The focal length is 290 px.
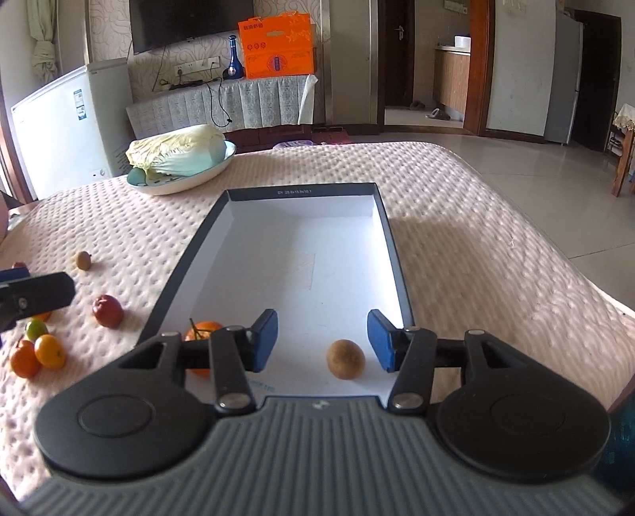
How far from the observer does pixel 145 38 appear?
4.599 ft

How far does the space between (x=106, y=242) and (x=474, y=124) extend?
269.5 cm

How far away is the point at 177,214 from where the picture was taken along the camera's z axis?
0.364 metres

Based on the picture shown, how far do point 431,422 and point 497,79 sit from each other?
273.3 centimetres

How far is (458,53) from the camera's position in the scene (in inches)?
89.90

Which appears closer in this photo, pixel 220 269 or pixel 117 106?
pixel 220 269

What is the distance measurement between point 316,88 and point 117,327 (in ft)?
6.512

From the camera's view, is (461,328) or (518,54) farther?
(518,54)

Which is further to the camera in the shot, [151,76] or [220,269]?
[151,76]

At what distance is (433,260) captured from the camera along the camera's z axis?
271 millimetres

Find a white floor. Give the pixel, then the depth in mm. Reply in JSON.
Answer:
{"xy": [302, 254], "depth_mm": 281}

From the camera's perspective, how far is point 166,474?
0.032 metres

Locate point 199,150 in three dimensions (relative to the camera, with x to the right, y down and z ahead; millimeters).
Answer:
(-188, -143, 408)

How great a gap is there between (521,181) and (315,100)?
1.501m

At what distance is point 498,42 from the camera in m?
1.658

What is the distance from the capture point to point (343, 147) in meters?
0.534

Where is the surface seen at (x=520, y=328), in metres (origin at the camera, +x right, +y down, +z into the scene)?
(0.162, 0.069, 0.193)

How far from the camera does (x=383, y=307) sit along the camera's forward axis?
0.225 meters

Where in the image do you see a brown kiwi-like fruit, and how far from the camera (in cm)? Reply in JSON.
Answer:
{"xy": [345, 359], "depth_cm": 16.4}
